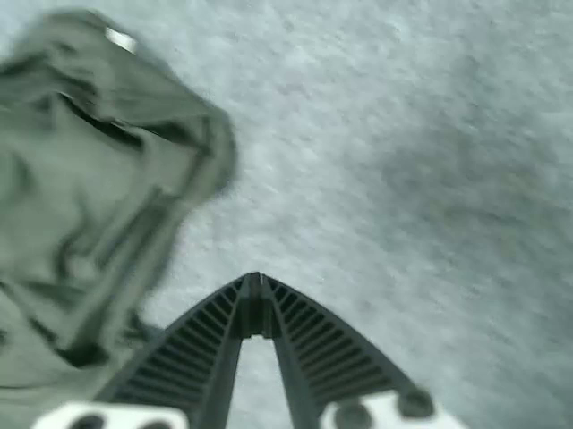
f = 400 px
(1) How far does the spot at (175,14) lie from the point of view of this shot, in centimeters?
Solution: 26.5 cm
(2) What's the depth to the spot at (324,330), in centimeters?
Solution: 10.7 cm
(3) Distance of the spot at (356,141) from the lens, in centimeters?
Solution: 23.4 cm
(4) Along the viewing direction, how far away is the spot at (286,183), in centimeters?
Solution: 24.1 cm
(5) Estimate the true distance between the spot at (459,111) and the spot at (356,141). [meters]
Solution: 0.057 m
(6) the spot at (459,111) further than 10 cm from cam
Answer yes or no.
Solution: Yes
